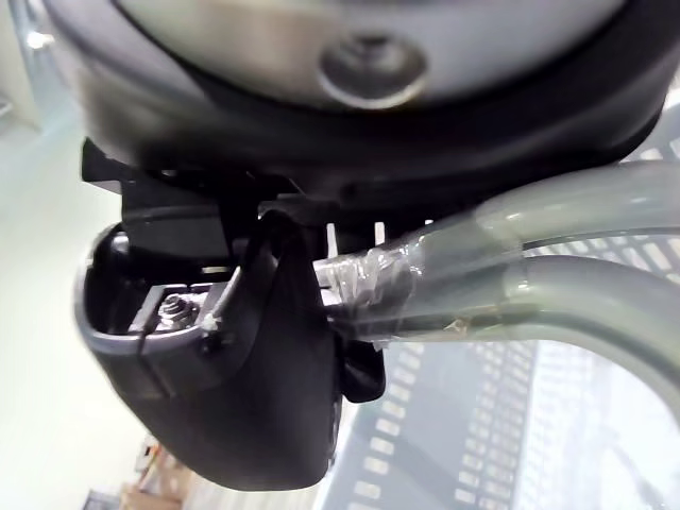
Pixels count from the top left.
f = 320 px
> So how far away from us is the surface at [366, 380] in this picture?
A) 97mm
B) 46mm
A
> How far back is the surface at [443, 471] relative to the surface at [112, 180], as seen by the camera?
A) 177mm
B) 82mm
A
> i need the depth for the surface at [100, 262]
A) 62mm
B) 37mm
A
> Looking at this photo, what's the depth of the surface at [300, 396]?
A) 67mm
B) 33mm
A
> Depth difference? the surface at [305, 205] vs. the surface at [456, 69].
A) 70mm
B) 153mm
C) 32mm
C
